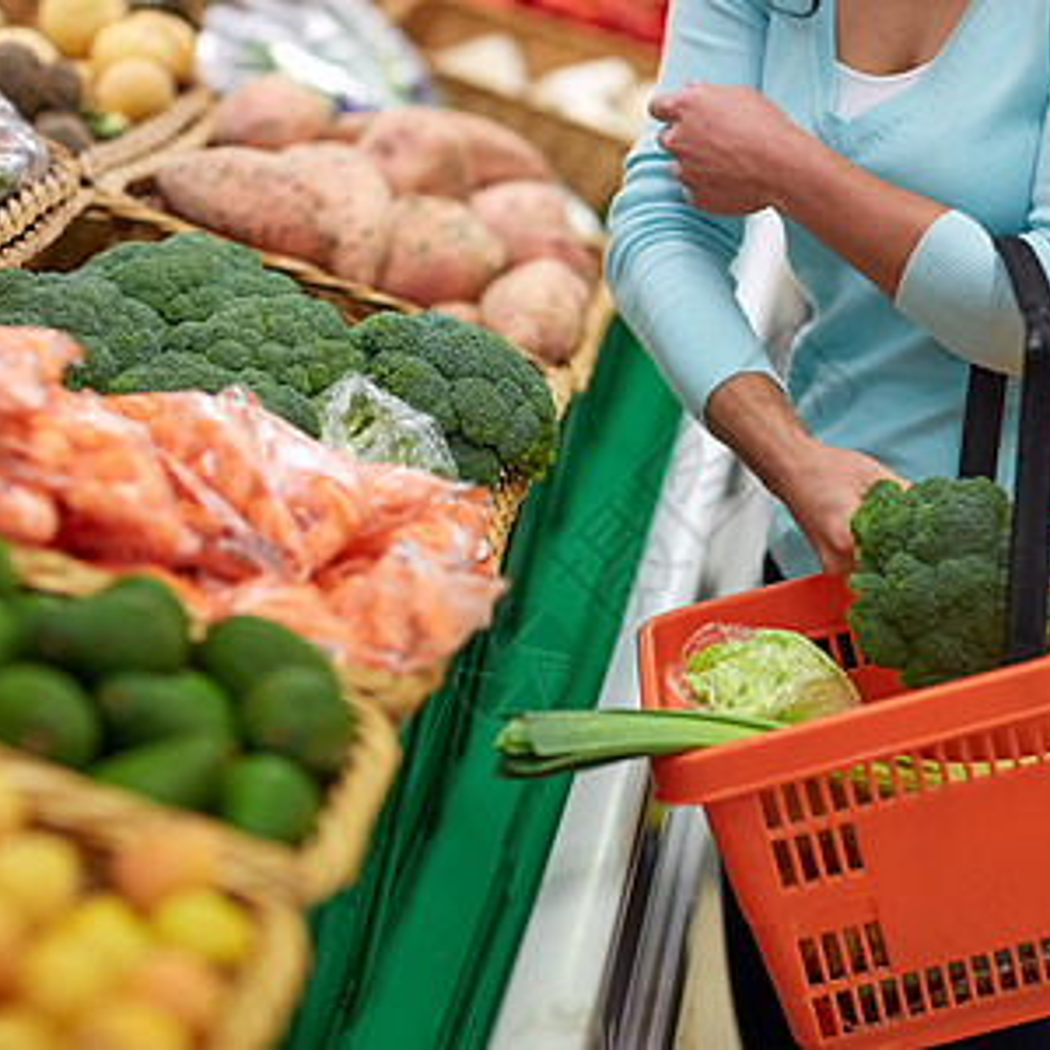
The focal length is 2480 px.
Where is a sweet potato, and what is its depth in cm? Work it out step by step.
Position in the image: (285, 201)
Edge pixels: (155, 173), (386, 229)
Size in pixels = √((386 - 155)² + (229 - 173)²) = 238 px
Real size ≈ 20.1 cm
Distance = focal length × real size / size in pixels = 2480 × 20.1 / 238 = 209.4 cm
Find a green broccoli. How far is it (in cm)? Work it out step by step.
Position in the image: (939, 579)
Edge pixels: (890, 481), (985, 670)
Size in pixels = √((985 - 890)² + (670 - 481)²) = 212 px
Real size ≈ 11.6 cm
Distance = focal length × real size / size in pixels = 2480 × 11.6 / 212 = 135.7 cm
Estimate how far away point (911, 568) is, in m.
1.358
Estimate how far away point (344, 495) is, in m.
1.309
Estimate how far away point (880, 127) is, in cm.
146.8
